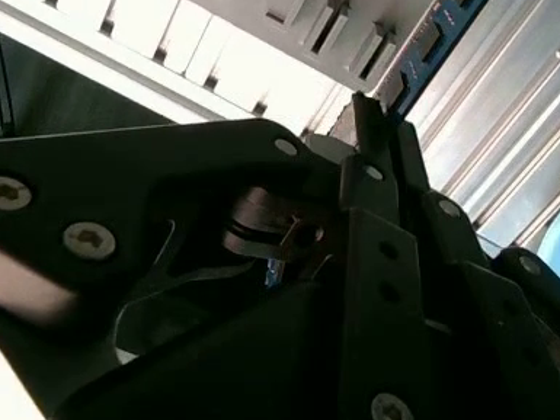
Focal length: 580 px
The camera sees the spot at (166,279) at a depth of 0.101 m.
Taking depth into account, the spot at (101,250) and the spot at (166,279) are 0.024 m apart.
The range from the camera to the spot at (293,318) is 0.083 m.
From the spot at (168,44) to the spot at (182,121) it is 0.059 m.
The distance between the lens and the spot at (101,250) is 0.078 m.
